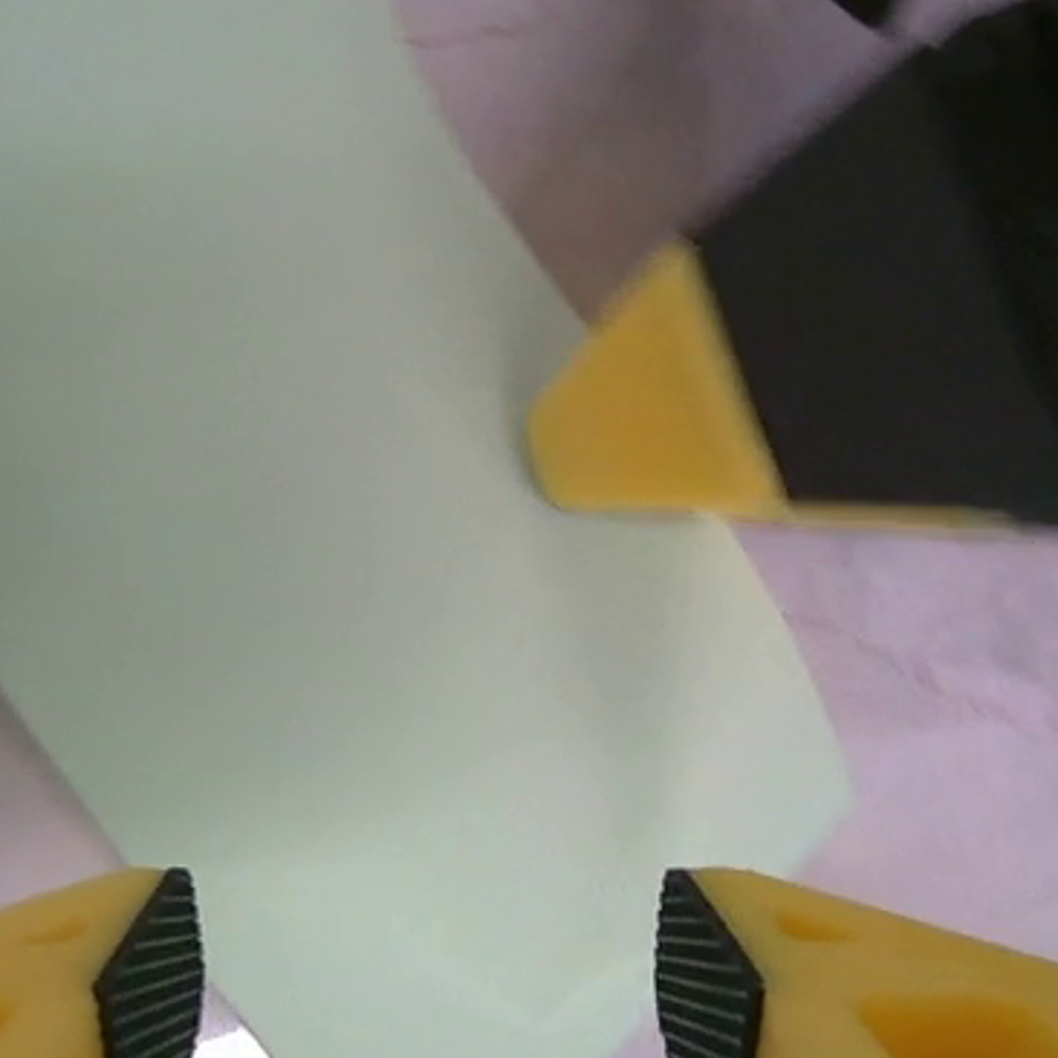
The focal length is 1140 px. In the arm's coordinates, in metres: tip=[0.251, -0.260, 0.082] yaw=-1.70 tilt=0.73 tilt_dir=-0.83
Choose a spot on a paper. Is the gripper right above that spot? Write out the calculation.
Paper: pixel (50, 125)
Spot straight below the gripper: (173, 802)
Gap right in the picture ≈ -0.019 m
Gap up in the picture ≈ 0.088 m
Picture right, in the arm's axes = (cos(yaw), sin(yaw)) = (cos(-1.70), sin(-1.70)) = (-0.129, -0.992)
Picture up, in the arm's axes = (-sin(yaw), cos(yaw)) = (0.992, -0.129)
Move = gap right × picture right + gap up × picture up = -0.019 × (-0.129, -0.992) + 0.088 × (0.992, -0.129) = (0.090, 0.007) m
Goal = tip + move = (0.251, -0.260) + (0.090, 0.007) = (0.341, -0.253) m
Distance to move = √(0.090² + 0.007²) = 0.090 m
Lined up (within 0.02 m)? 0.090 ≥ 0.02, so no
